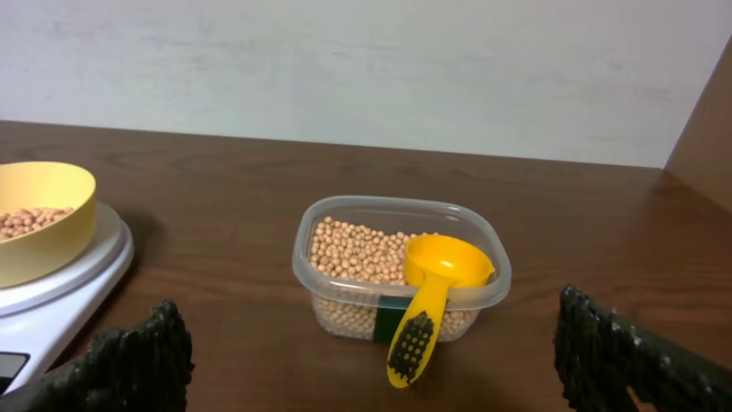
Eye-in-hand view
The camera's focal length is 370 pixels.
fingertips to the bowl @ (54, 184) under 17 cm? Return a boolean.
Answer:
false
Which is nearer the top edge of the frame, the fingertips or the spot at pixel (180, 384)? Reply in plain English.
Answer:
The fingertips are nearer the top of the frame than the spot at pixel (180, 384).
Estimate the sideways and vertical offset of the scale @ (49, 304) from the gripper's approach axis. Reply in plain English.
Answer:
You'd move 22.8 cm left and 10.6 cm down.
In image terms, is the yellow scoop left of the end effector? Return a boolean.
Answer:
false
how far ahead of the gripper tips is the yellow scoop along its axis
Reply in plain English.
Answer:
18.1 cm forward.
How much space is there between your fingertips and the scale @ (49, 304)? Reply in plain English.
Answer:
The scale is 28.8 cm away.
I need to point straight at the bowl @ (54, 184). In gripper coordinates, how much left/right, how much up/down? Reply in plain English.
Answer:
The gripper should go 26.5 cm left and 4.4 cm down.
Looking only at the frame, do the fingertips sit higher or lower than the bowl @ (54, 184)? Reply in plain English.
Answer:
In the frame, the fingertips appear lower than the bowl @ (54, 184).
